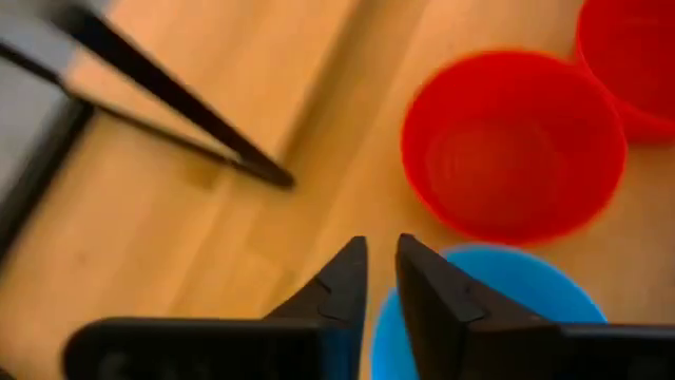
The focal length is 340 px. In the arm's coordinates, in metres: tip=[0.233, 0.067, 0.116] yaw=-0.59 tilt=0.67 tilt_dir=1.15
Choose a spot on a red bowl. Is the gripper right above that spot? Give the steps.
Red bowl: at (514, 141)
Spot straight below the gripper: (382, 278)
Offset right in the image ≈ 0.099 m
Offset up in the image ≈ 0.095 m
Image right, in the arm's axes = (cos(yaw), sin(yaw)) = (cos(-0.59), sin(-0.59)) = (0.831, -0.556)
Image up, in the arm's axes = (-sin(yaw), cos(yaw)) = (0.556, 0.831)
Move = offset right × image right + offset up × image up = 0.099 × (0.831, -0.556) + 0.095 × (0.556, 0.831) = (0.135, 0.024) m
Goal = tip + move = (0.233, 0.067) + (0.135, 0.024) = (0.368, 0.091) m
Length of the move = √(0.135² + 0.024²) = 0.137 m
Lined up (within 0.02 m)? 0.137 ≥ 0.02, so no
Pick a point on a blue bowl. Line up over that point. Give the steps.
Blue bowl: at (528, 280)
Spot straight below the gripper: (382, 278)
Offset right in the image ≈ 0.083 m
Offset up in the image ≈ -0.003 m
Image right, in the arm's axes = (cos(yaw), sin(yaw)) = (cos(-0.59), sin(-0.59)) = (0.831, -0.556)
Image up, in the arm's axes = (-sin(yaw), cos(yaw)) = (0.556, 0.831)
Move = offset right × image right + offset up × image up = 0.083 × (0.831, -0.556) + (-0.003) × (0.556, 0.831) = (0.067, -0.049) m
Goal = tip + move = (0.233, 0.067) + (0.067, -0.049) = (0.300, 0.018) m
Length of the move = √(0.067² + (-0.049)²) = 0.083 m
Already lined up (within 0.02 m)? 0.083 ≥ 0.02, so no
